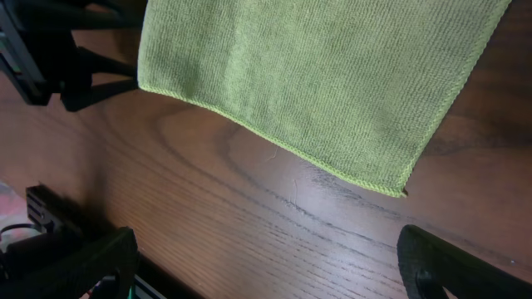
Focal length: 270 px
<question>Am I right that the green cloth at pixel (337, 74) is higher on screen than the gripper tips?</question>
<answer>Yes.</answer>
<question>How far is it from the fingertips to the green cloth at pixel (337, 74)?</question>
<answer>11.7 cm in a straight line.</answer>
